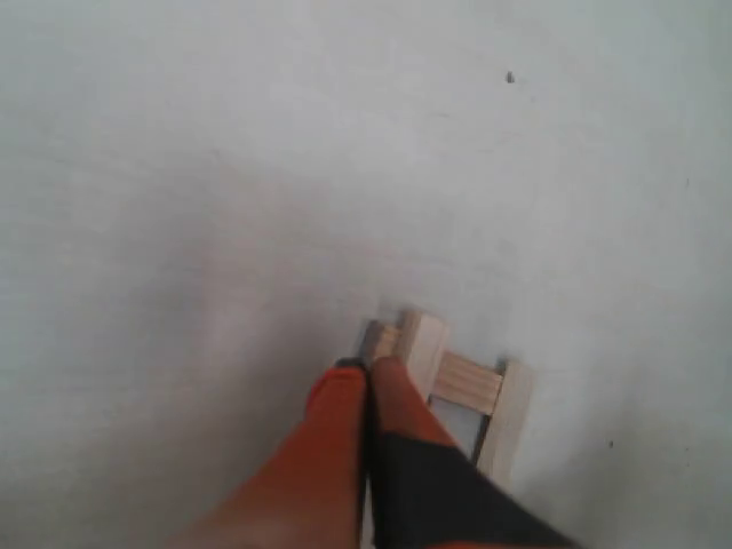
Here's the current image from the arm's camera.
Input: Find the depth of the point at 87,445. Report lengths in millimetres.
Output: approx. 130 millimetres
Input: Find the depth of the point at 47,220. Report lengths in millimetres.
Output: approx. 120 millimetres
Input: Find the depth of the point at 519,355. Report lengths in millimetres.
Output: approx. 270 millimetres
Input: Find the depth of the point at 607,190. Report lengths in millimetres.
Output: approx. 329 millimetres
